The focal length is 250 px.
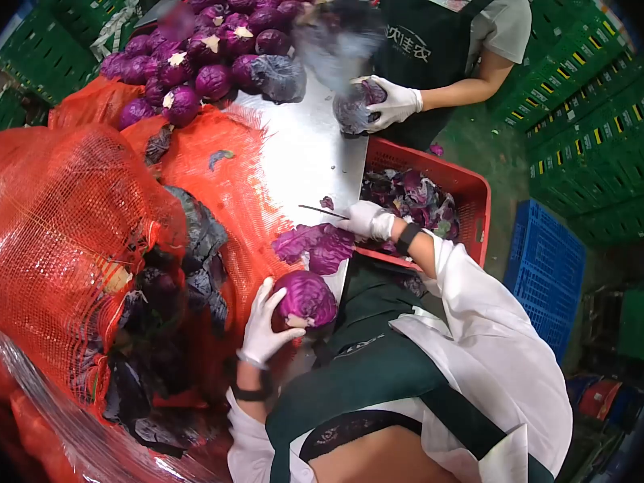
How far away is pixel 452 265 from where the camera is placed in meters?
0.336

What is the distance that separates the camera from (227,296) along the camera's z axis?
1.768 feet

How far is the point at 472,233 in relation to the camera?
0.862 m

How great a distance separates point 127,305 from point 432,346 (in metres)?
0.350

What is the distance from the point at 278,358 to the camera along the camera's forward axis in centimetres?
50.3

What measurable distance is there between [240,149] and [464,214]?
0.914m

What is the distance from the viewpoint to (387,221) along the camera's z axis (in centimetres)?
40.2

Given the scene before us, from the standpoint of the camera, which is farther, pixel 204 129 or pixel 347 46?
pixel 204 129

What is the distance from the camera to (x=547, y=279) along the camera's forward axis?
1158 millimetres

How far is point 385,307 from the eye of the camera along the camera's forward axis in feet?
1.775

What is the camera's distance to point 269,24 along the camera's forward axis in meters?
0.548

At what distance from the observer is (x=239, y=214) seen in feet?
1.837

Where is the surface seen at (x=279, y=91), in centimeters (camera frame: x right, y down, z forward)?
(-11.0, -39.2, 55.7)

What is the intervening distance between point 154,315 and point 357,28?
58.1cm

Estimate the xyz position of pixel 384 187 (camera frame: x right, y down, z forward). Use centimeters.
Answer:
(24.9, -21.4, 94.2)

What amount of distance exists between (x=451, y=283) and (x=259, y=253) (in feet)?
1.300

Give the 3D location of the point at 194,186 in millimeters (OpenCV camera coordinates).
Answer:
(-323, -138, 558)

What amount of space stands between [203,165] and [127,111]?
0.329m

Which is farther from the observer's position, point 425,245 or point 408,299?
point 408,299

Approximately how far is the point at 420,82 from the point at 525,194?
1500mm
